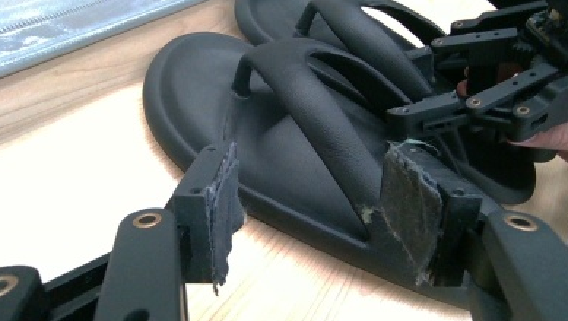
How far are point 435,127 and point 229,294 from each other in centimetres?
15.2

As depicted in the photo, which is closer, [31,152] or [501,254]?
[501,254]

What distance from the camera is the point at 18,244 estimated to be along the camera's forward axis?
0.14 meters

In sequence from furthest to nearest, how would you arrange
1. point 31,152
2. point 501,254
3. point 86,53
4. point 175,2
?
point 175,2 > point 86,53 > point 31,152 > point 501,254

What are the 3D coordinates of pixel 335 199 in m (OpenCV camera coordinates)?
(0.030, 0.023, 0.185)

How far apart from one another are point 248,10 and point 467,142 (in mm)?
199

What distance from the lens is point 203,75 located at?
0.679ft

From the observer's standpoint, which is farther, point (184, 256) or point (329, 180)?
point (329, 180)

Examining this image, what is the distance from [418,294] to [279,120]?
142 millimetres

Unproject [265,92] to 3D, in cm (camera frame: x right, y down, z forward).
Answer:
(-1.3, -4.6, 21.5)

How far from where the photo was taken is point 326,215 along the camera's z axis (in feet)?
0.60

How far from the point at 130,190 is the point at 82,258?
0.132ft

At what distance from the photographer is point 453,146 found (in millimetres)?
233

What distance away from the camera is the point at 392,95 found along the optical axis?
0.22 metres

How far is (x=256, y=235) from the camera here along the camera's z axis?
0.18 meters

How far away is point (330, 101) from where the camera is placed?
17.0 cm

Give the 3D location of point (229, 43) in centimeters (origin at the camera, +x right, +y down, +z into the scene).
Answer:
(-3.9, -8.5, 22.9)

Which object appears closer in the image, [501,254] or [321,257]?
[501,254]

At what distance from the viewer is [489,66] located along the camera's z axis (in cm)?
21.7

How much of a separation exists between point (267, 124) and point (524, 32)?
17.0 centimetres

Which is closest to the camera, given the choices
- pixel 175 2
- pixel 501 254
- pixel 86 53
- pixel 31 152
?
pixel 501 254

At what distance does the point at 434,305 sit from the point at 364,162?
4.51 inches

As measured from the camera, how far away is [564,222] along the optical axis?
28.7 centimetres
